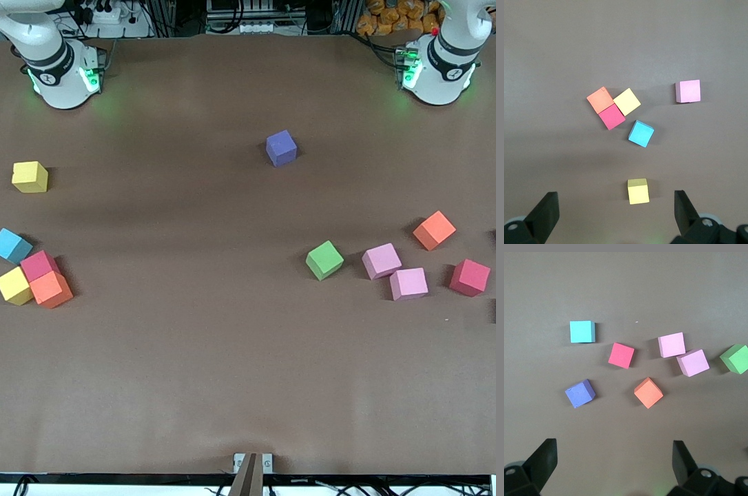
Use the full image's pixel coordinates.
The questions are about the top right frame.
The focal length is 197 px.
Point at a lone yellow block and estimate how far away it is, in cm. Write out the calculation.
Pixel: (638, 191)
Endpoints: (636, 179), (639, 203)
Apparent size = √((639 - 636)² + (203 - 179)²) = 24 px
Real size ≈ 7.7 cm
Distance = focal length × real size / apparent size = 197 × 7.7 / 24 = 63.2 cm
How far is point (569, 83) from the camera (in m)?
0.641
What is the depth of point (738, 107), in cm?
64.8
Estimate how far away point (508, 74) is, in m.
0.639
